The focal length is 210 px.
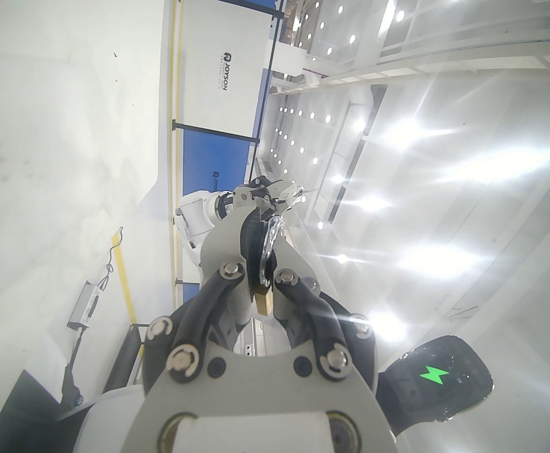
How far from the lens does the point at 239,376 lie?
6.0 centimetres

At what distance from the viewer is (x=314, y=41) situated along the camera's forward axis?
229.20 inches

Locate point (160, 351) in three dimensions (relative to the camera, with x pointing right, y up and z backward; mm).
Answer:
(-37, -43, -68)

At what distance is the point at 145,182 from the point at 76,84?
0.335m

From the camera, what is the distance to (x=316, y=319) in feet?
0.253

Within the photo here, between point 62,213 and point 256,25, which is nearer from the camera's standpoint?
point 62,213

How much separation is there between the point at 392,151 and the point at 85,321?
447.8cm

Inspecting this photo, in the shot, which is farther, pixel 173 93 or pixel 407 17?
pixel 407 17

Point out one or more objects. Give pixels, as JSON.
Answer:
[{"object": "padlock", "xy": [262, 302]}]

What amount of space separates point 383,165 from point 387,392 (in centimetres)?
400.2

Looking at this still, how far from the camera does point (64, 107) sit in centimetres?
22.3

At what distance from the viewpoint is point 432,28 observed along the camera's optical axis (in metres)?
2.657

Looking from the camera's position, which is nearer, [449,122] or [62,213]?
[62,213]

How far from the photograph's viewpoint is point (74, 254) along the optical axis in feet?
0.963

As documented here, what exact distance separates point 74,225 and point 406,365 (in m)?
0.737

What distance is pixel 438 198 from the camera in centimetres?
273.5

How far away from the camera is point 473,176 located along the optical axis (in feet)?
7.664

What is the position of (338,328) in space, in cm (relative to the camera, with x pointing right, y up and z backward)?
(2.6, -3.7, -7.4)
